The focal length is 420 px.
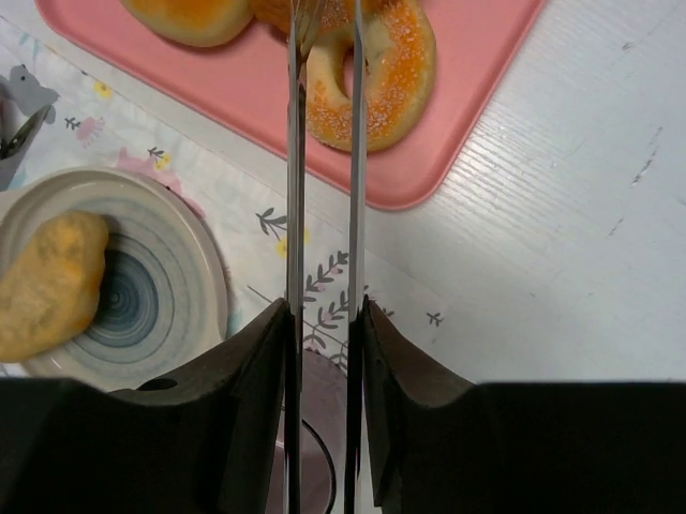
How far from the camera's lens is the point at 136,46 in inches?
11.12

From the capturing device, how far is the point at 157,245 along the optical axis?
0.30 meters

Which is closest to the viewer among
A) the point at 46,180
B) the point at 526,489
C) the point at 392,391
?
the point at 526,489

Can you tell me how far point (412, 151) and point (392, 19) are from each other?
7.4cm

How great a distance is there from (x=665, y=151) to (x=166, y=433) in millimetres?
291

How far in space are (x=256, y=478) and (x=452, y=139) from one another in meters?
0.22

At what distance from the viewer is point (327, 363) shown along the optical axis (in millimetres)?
292

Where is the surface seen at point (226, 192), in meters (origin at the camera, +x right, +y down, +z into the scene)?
(-0.080, -0.049, 0.288)

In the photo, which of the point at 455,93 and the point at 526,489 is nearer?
the point at 526,489

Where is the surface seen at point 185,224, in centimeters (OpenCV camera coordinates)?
(-10.4, -2.6, 27.7)

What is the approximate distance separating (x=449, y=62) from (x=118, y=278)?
0.27m

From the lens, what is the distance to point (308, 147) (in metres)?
0.27

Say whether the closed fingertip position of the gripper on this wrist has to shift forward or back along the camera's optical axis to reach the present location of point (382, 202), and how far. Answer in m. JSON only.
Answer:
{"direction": "forward", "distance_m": 0.117}

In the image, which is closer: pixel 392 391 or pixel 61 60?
pixel 392 391

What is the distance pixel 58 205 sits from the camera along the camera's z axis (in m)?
0.30

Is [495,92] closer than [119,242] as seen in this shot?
Yes

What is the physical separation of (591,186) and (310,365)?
0.695 feet

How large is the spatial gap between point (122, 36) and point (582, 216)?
323 mm

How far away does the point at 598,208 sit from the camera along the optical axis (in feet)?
0.82

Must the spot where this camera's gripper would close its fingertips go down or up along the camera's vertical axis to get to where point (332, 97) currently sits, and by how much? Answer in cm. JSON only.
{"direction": "up", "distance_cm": 10.8}

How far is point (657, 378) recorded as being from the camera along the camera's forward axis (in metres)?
0.26

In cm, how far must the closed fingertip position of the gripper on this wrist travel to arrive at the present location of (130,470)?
10.5

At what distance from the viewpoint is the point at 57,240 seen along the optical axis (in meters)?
0.27

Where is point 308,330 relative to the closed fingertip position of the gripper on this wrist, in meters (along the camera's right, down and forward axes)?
(-0.018, 0.030, 0.144)

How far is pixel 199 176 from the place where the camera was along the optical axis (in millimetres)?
290

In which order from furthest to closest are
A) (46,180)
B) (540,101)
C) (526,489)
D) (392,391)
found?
(46,180)
(540,101)
(392,391)
(526,489)

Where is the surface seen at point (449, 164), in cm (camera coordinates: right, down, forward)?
(6.3, -5.9, 24.9)
